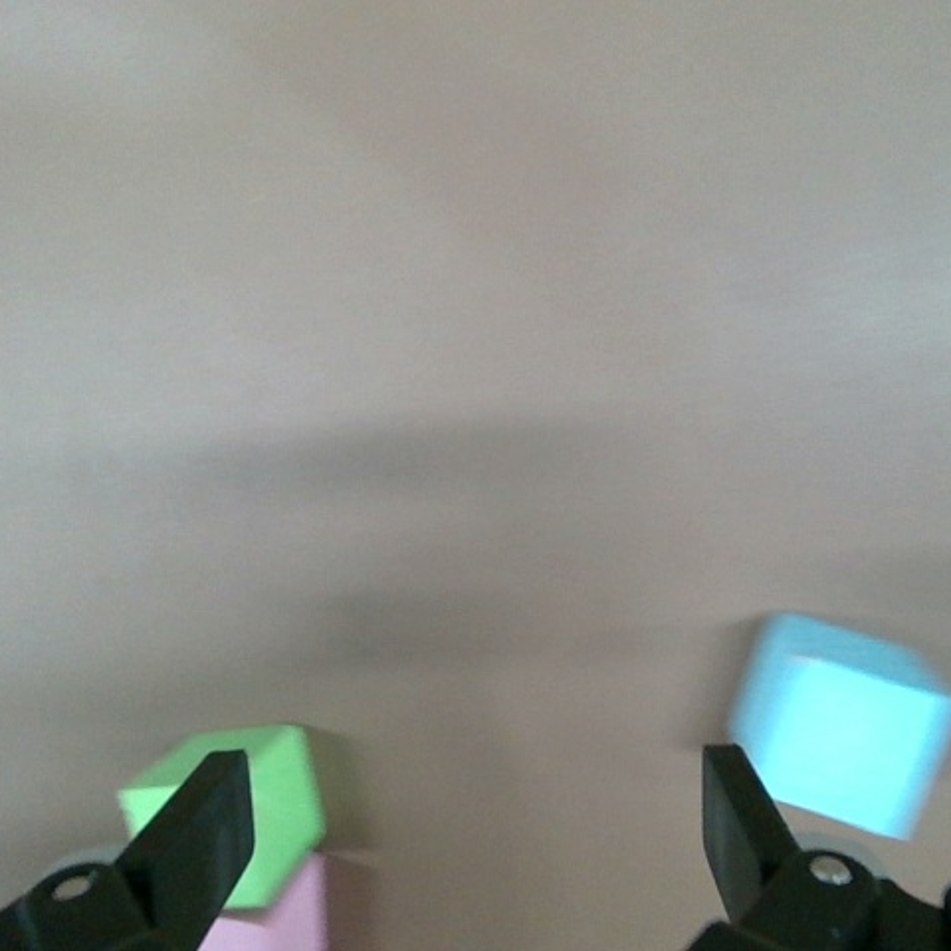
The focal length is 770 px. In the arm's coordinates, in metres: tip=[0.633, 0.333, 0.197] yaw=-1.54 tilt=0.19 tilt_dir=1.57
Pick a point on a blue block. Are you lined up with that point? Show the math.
Blue block: pixel (845, 722)
Going straight down, the gripper lands at: (586, 556)
Error right in the picture ~ 0.107 m
Error up in the picture ~ -0.050 m
Picture right, in the arm's axes = (cos(yaw), sin(yaw)) = (cos(-1.54), sin(-1.54)) = (0.031, -1.000)
Picture up, in the arm's axes = (-sin(yaw), cos(yaw)) = (1.000, 0.031)
Move = error right * picture right + error up * picture up = 0.107 * (0.031, -1.000) + (-0.050) * (1.000, 0.031) = (-0.047, -0.109) m
New position = tip + move = (0.633, 0.333) + (-0.047, -0.109) = (0.586, 0.224) m
Length of the move = sqrt((-0.047)**2 + (-0.109)**2) = 0.119 m
Lined up (within 0.02 m)? 0.119 >= 0.02, so no
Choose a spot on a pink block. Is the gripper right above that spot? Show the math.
Pink block: pixel (294, 922)
Going straight down, the gripper lands at: (586, 556)
Error right in the picture ~ -0.142 m
Error up in the picture ~ -0.179 m
Picture right, in the arm's axes = (cos(yaw), sin(yaw)) = (cos(-1.54), sin(-1.54)) = (0.031, -1.000)
Picture up, in the arm's axes = (-sin(yaw), cos(yaw)) = (1.000, 0.031)
Move = error right * picture right + error up * picture up = -0.142 * (0.031, -1.000) + (-0.179) * (1.000, 0.031) = (-0.183, 0.136) m
New position = tip + move = (0.633, 0.333) + (-0.183, 0.136) = (0.450, 0.469) m
Length of the move = sqrt((-0.183)**2 + 0.136**2) = 0.228 m
Lined up (within 0.02 m)? 0.228 >= 0.02, so no
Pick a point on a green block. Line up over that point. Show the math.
Green block: pixel (290, 823)
Going straight down, the gripper lands at: (586, 556)
Error right in the picture ~ -0.146 m
Error up in the picture ~ -0.133 m
Picture right, in the arm's axes = (cos(yaw), sin(yaw)) = (cos(-1.54), sin(-1.54)) = (0.031, -1.000)
Picture up, in the arm's axes = (-sin(yaw), cos(yaw)) = (1.000, 0.031)
Move = error right * picture right + error up * picture up = -0.146 * (0.031, -1.000) + (-0.133) * (1.000, 0.031) = (-0.138, 0.142) m
New position = tip + move = (0.633, 0.333) + (-0.138, 0.142) = (0.495, 0.475) m
Length of the move = sqrt((-0.138)**2 + 0.142**2) = 0.198 m
Lined up already (within 0.02 m)? 0.198 >= 0.02, so no
